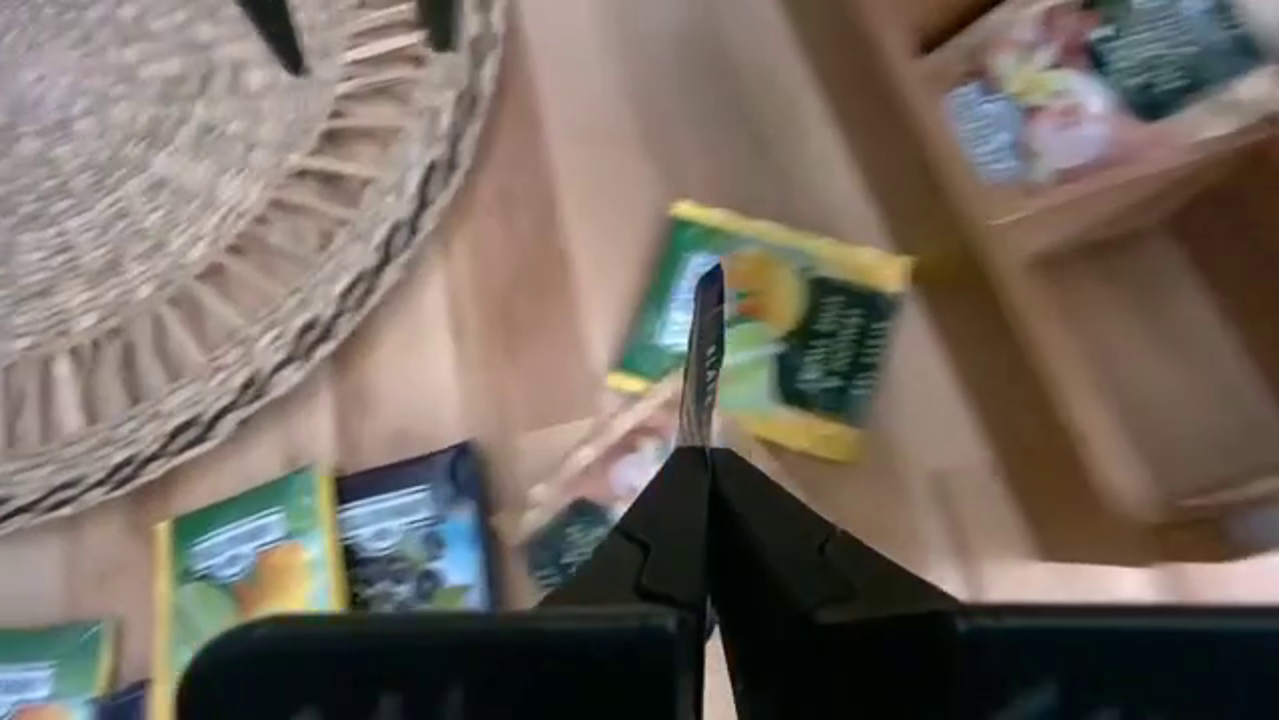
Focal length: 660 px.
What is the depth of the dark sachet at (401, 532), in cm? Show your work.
Real size ≈ 4.5 cm
Opposite edges: (341, 537), (487, 526)
Size in the image = √((487 − 341)² + (537 − 526)²) = 146 px
Distance from the camera = focal length × real size / size in the image = 660 × 4.5 / 146 = 20.3 cm
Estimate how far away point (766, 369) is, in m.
0.19
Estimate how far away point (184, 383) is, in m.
0.21
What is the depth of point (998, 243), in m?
0.15
